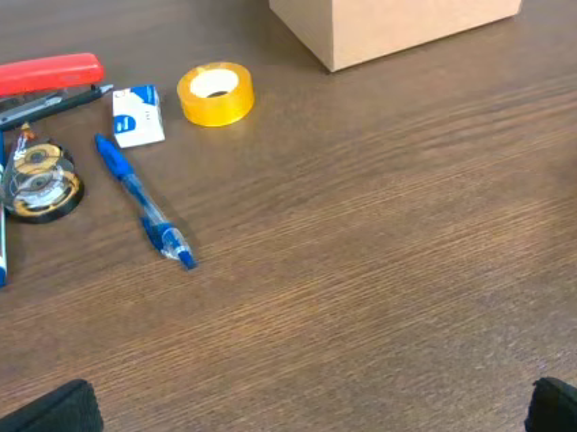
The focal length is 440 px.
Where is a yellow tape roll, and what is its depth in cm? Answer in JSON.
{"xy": [217, 94], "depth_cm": 31.9}
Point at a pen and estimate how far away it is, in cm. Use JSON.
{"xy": [165, 237], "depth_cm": 25.4}
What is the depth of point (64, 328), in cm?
23.1
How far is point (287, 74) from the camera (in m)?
0.361
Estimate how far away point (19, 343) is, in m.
0.227
